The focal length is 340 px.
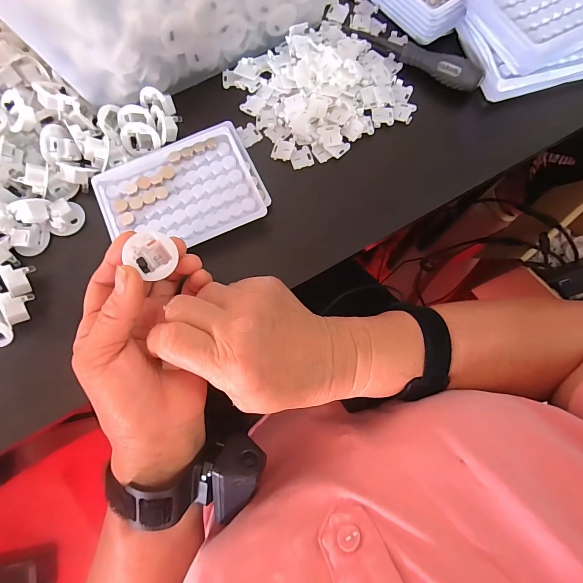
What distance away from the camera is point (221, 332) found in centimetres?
19.3

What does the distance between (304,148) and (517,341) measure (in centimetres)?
24.1

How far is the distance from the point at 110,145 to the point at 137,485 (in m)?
0.274

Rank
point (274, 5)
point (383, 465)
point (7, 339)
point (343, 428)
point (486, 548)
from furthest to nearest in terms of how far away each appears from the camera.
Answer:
point (274, 5) > point (7, 339) > point (343, 428) > point (383, 465) > point (486, 548)

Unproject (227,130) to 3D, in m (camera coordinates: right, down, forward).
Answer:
(-0.058, -0.147, 0.308)

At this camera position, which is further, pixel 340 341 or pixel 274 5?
pixel 274 5

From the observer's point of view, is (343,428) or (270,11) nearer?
(343,428)

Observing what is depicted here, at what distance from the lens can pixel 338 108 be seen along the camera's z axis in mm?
318

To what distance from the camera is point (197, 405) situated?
0.237 metres

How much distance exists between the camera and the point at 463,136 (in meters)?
0.324

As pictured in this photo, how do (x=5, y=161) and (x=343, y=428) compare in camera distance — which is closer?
(x=343, y=428)

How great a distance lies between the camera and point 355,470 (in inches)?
8.38

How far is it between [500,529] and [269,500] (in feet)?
0.442

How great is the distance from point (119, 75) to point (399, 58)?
265 millimetres

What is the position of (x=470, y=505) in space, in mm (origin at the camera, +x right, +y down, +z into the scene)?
(89, 106, 170)

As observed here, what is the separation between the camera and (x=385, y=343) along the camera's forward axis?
9.25 inches

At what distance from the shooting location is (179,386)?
0.232 m

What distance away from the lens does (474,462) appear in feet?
0.603

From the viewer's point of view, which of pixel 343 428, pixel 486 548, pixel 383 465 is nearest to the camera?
pixel 486 548

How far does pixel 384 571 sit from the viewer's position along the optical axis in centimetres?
16.6

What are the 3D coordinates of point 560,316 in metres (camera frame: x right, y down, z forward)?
(0.202, 0.019, 0.257)

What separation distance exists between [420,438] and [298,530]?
9.1 cm

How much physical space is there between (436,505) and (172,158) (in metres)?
0.317
